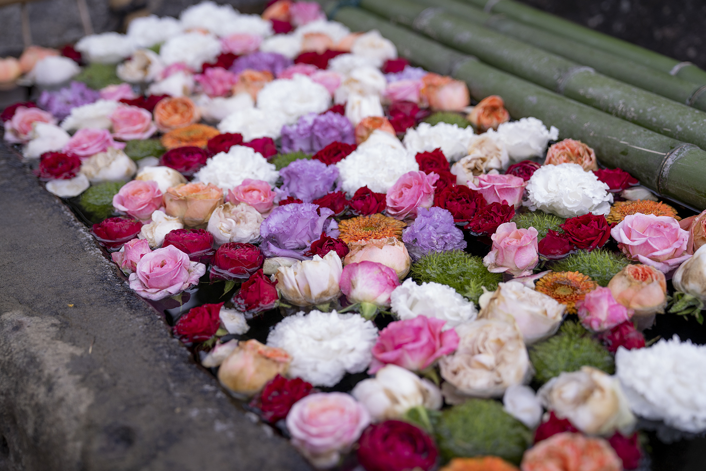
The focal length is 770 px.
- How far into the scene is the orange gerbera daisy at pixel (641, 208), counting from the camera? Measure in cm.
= 66.2
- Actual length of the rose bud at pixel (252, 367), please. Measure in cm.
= 5.1
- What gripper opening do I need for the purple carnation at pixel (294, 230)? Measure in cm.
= 6.6
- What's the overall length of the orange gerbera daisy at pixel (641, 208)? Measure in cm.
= 6.0
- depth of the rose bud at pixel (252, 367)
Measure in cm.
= 51.2
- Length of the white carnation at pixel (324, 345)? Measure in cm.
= 7.2
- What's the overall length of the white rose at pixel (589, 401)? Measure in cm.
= 6.0
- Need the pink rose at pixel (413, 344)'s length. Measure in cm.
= 5.8
